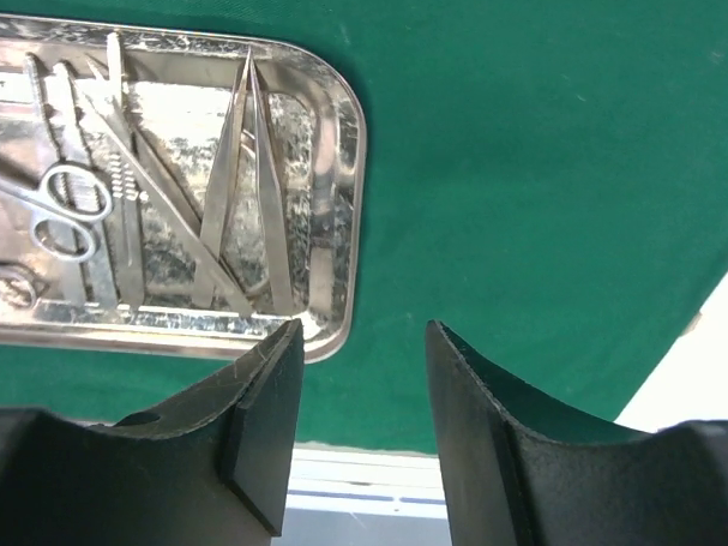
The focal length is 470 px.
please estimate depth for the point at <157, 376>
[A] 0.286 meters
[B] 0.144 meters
[A]
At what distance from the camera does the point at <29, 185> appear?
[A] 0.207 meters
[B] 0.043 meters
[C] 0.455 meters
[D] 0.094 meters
[A]
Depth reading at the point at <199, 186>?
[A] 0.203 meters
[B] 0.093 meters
[A]
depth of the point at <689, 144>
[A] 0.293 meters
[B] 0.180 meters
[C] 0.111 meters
[B]
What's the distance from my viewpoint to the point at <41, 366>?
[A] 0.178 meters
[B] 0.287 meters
[B]
